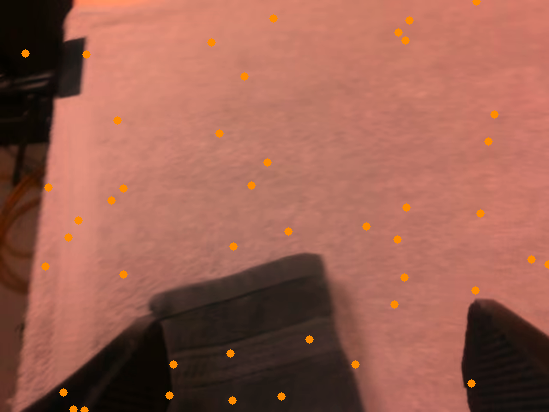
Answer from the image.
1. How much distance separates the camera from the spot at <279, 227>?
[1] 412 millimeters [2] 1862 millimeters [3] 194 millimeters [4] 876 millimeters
1
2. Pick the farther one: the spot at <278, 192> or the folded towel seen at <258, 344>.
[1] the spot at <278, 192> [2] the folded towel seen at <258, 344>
1
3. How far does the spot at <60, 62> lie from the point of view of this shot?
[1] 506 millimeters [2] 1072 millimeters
1
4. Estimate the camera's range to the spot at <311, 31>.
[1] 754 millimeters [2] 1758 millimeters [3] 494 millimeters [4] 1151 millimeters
3
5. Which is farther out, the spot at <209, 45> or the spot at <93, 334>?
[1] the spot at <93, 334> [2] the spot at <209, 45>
2
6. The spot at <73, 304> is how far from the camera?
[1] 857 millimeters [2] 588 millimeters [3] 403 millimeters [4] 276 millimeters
3
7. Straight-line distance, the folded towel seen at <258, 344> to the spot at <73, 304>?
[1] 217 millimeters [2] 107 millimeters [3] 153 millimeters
3
